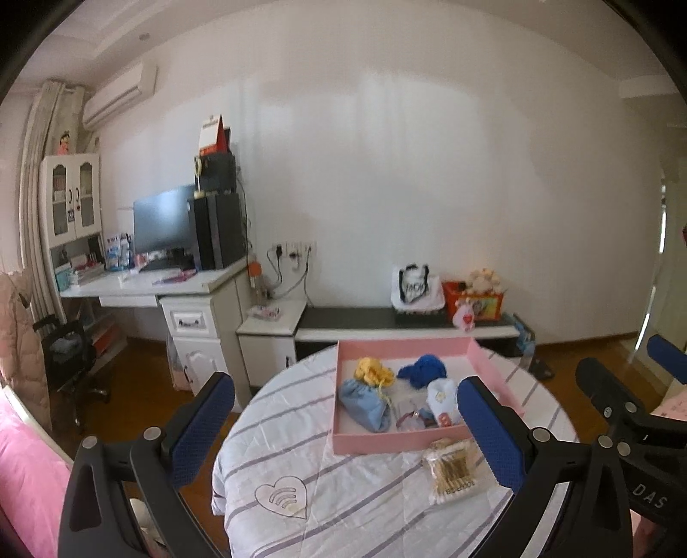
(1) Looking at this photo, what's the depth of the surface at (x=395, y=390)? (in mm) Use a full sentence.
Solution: The surface at (x=395, y=390) has a depth from the camera of 489mm.
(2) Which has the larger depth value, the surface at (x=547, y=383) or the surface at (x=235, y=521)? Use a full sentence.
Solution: Of the surface at (x=547, y=383) and the surface at (x=235, y=521), the one sitting further away is the surface at (x=547, y=383).
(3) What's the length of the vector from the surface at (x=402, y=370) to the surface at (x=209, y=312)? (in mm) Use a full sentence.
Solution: The straight-line distance between the surface at (x=402, y=370) and the surface at (x=209, y=312) is 982mm.
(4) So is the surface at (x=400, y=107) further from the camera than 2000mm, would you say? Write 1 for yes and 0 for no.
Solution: 0
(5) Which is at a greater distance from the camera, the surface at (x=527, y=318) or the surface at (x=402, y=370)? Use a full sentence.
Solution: Seen from the camera, of the surface at (x=527, y=318) and the surface at (x=402, y=370) the further one is the surface at (x=527, y=318).
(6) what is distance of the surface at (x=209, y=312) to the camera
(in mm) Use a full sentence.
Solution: The scene depth at the surface at (x=209, y=312) is 1140mm.
